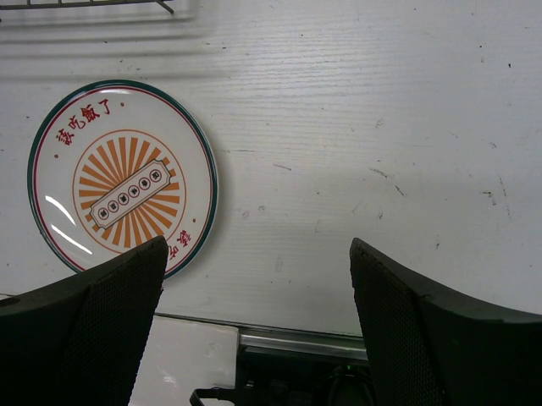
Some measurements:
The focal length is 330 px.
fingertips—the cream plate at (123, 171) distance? about 20.1 centimetres
